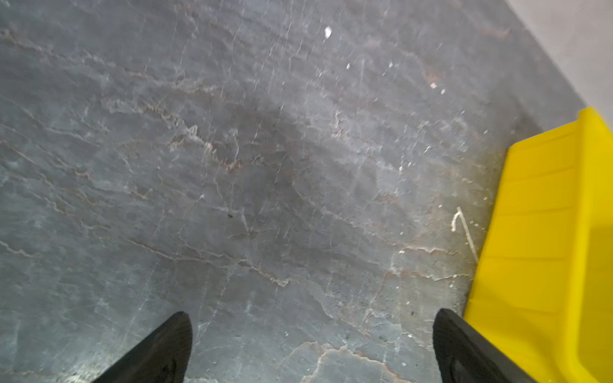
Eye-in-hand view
The camera is separated from pixel (382, 250) by 20.1 centimeters.
Measured from the camera, pixel (242, 318) is 15.3 centimeters away.
The photo places pixel (58, 45) at a depth of 14.8 centimeters.
The camera sees pixel (410, 168) at a depth of 23.3 centimeters.
Comparing pixel (254, 138) with pixel (118, 246), the nearer to the camera is pixel (118, 246).
A straight line from pixel (244, 213) to pixel (382, 250) would be 11.3 centimeters long.
